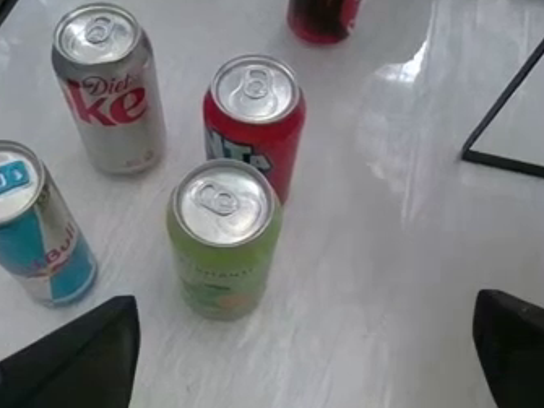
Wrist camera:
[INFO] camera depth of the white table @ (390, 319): 39.5 cm.
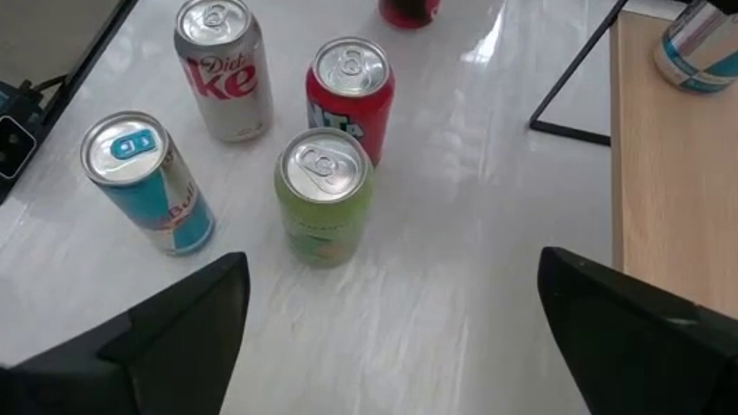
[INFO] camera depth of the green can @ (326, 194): 28.0 cm.
